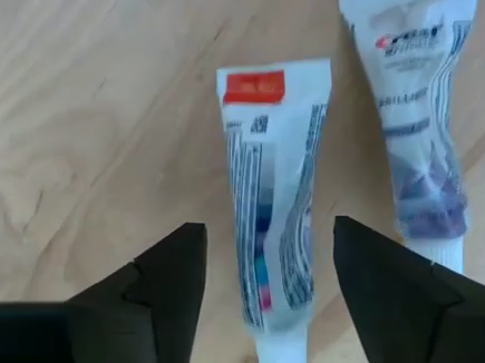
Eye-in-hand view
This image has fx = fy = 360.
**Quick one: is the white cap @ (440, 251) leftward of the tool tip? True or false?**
False.

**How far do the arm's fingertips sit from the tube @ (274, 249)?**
About 0.3 in straight-line.

